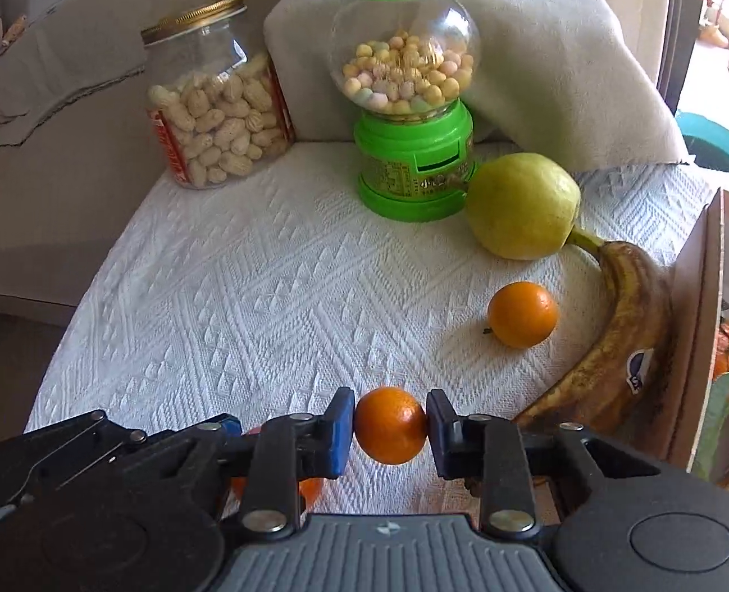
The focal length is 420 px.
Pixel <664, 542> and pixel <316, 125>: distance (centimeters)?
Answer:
34.0 cm
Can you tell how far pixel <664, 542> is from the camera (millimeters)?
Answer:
42 mm
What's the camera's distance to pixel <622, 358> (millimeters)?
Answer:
159 mm
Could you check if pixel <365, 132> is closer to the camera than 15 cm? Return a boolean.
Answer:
False
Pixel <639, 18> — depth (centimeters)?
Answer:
29.5 cm
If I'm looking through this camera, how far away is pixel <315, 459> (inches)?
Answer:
4.0 in
